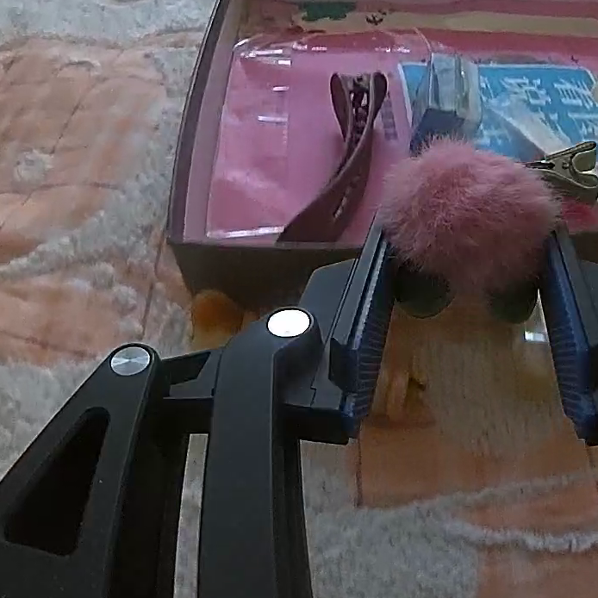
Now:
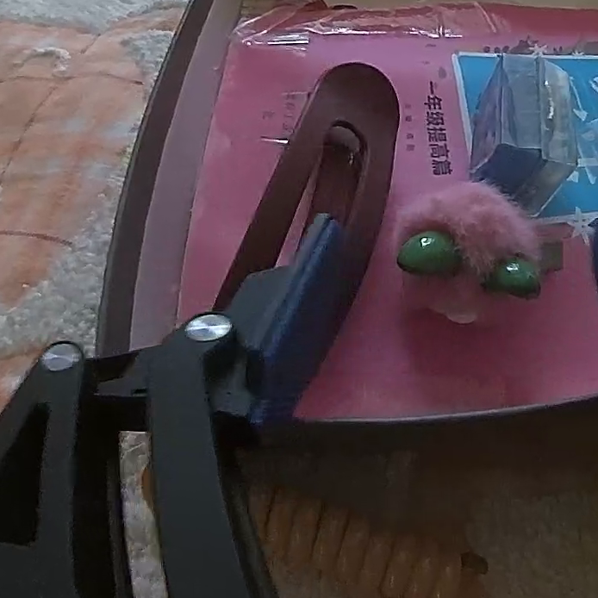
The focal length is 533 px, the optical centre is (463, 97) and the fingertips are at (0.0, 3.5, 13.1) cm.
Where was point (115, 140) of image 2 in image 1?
[150, 120]
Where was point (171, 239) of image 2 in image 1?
[203, 181]
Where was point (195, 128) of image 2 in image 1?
[214, 113]
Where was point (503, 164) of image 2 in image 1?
[431, 118]
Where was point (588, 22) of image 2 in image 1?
[503, 41]
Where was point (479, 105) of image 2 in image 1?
[416, 93]
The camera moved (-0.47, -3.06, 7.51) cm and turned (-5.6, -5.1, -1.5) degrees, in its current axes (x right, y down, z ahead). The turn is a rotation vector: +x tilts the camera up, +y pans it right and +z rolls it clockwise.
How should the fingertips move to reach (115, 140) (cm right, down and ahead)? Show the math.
In image 1: (150, 120)
Lens distortion: noticeable, but triangulation still works here
Corrected for the turn = (150, 120) rotated by (5.6, 5.1, 1.5) degrees = (211, 61)
Disparity in x = 211 - 115 = 96 px
Pixels from centre = 211 - 463 = -252 px
Depth = (focal length × move right - pixels from centre × move ahead) / disparity = (533 × (-0.47) - (-252) × 7.51) / 96 = (-250.51 - (-1892.52)) / 96 = 1642.01 / 96 = 17.1 cm
Right of the camera ≈ -13.3 cm
Down from the camera ≈ 1.6 cm
Offset = (right, down, depth) - fingertips = (-13.3, 1.6, 17.1) - (0.0, 3.5, 13.1) = (-13.3, -1.9, 4.0) cm
Between the fingers? no
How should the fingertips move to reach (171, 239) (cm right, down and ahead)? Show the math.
In image 1: (203, 181)
Lens distortion: too large to triangulate
Estimated depth ≈ 12.9 cm
Right of the camera ≈ -8.2 cm
Down from the camera ≈ 4.0 cm
Offset = (right, down, depth) - fingertips = (-8.2, 4.0, 12.9) - (0.0, 3.5, 13.1) = (-8.2, 0.5, -0.2) cm
Between the fingers? no
